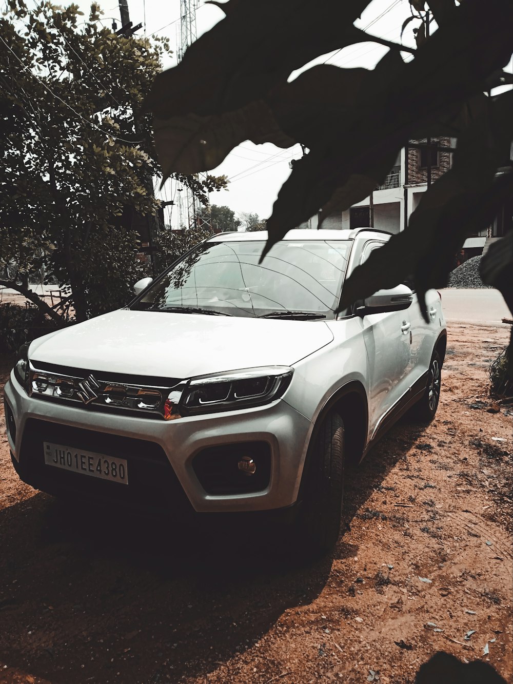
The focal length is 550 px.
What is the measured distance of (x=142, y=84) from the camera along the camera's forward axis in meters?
7.50

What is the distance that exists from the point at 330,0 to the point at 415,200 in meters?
0.14

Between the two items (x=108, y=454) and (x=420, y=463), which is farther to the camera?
(x=420, y=463)

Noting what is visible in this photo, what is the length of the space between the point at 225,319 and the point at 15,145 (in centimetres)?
556

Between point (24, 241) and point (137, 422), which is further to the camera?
point (24, 241)

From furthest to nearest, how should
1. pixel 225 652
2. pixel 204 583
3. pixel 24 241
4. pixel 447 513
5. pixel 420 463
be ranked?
pixel 24 241, pixel 420 463, pixel 447 513, pixel 204 583, pixel 225 652

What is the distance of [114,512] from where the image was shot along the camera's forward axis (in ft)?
7.73

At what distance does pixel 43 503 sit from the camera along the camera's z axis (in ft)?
11.1

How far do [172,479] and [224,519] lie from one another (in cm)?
27

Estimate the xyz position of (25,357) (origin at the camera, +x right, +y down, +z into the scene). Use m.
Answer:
(-1.20, 0.08, 2.85)

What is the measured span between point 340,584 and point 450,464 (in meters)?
1.70

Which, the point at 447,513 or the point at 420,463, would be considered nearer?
the point at 447,513

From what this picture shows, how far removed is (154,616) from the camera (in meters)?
2.33

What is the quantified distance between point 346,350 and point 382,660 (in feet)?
4.44

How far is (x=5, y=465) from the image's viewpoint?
13.3ft

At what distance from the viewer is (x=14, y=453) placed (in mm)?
2715

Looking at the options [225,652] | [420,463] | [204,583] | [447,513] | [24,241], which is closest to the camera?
[225,652]

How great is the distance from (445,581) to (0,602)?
2027 millimetres

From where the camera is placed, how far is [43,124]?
7.07 metres

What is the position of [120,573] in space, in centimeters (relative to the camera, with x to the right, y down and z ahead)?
(-65, 111, 262)

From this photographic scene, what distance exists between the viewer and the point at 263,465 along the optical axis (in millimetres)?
2254

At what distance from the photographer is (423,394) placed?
4301 mm

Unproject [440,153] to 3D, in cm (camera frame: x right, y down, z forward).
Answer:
(14, -15, 43)
